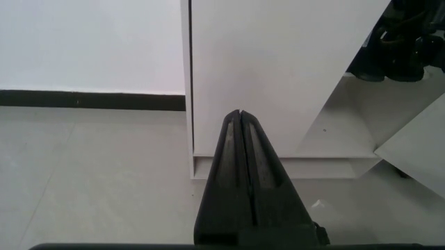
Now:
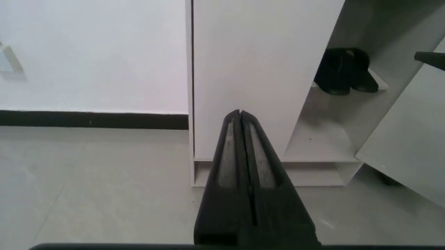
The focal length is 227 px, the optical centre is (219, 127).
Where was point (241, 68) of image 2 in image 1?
[254, 57]
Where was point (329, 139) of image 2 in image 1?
[346, 130]
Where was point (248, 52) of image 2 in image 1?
[265, 37]
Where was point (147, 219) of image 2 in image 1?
[143, 215]
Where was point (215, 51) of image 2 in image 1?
[220, 36]
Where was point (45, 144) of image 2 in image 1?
[29, 127]
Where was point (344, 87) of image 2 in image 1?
[377, 78]
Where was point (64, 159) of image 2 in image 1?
[50, 145]
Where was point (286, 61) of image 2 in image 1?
[313, 49]
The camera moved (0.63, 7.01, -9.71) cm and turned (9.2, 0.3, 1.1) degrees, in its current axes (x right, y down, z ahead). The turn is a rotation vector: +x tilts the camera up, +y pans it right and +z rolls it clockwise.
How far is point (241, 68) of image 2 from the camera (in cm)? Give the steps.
Same point in image 1: (254, 57)
Lens distortion: small
Corrected for the turn = (254, 57) rotated by (-9.2, -0.3, -1.1) degrees = (251, 95)
Disparity in y = 95 − 68 = 27 px
Pixels from centre = 95 − 127 = -32 px
Depth = (focal length × move down − pixels from centre × move ahead) / disparity = (227 × 7.01 − (-32) × (-9.71)) / 27 = (1591.27 − 310.72) / 27 = 1280.55 / 27 = 47.4 cm
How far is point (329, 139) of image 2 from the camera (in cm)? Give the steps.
Same point in image 1: (346, 130)
Lens distortion: small
Corrected for the turn = (346, 130) rotated by (-9.2, -0.3, -1.1) degrees = (347, 164)
Disparity in y = 164 − 139 = 25 px
Pixels from centre = 164 − 127 = 37 px
Depth = (focal length × move down − pixels from centre × move ahead) / disparity = (227 × 7.01 − 37 × (-9.71)) / 25 = (1591.27 − (-359.27)) / 25 = 1950.54 / 25 = 78.0 cm
